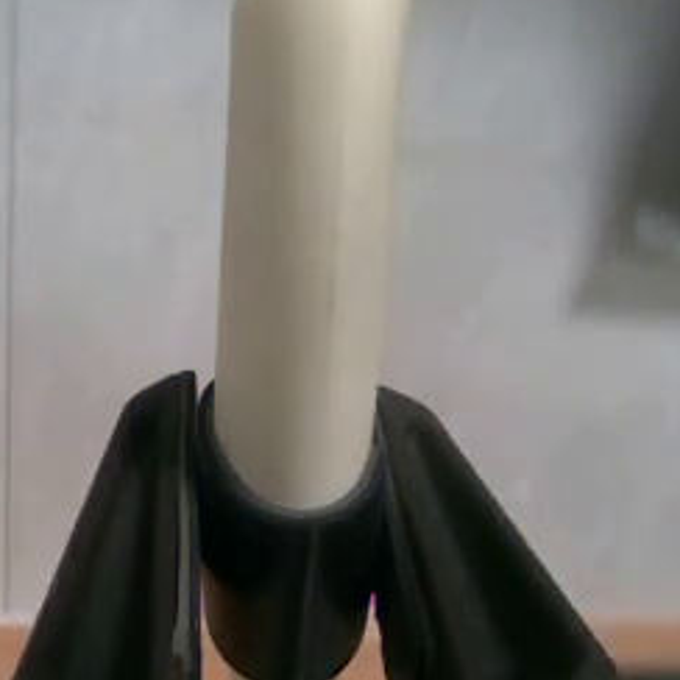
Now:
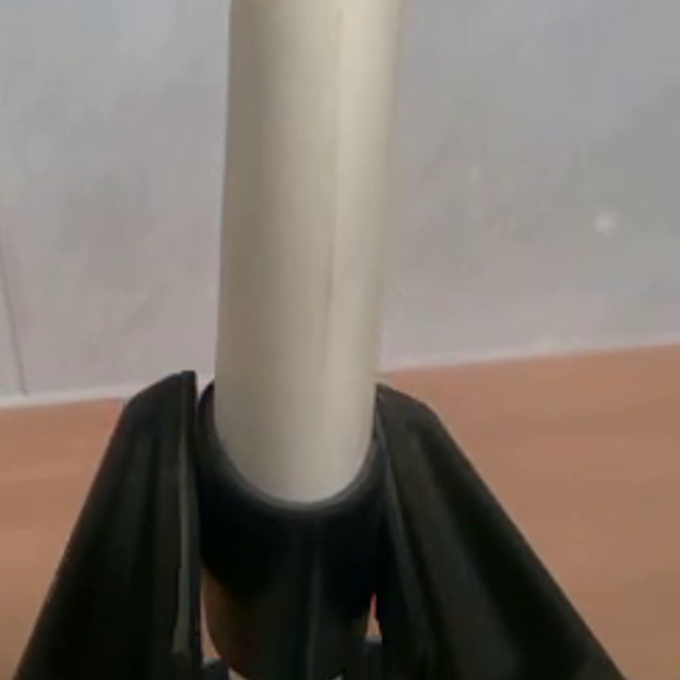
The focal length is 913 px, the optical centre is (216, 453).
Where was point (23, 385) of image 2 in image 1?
[5, 598]
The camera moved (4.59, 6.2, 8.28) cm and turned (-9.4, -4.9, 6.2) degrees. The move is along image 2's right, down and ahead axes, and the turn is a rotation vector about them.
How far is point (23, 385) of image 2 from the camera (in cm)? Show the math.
Same point in image 1: (5, 598)
Lens distortion: small
Corrected for the turn = (5, 598) rotated by (9.4, 4.9, -6.2) degrees = (97, 463)
Parallax in y = 463 − 385 = 78 px
Pixels from centre = 463 − 453 = 10 px
Depth = (focal length × move down − pixels from centre × move ahead) / parallax = (913 × 6.2 − 10 × 8.28) / 78 = (5660.6 − 82.8) / 78 = 5577.8 / 78 = 71.5 cm
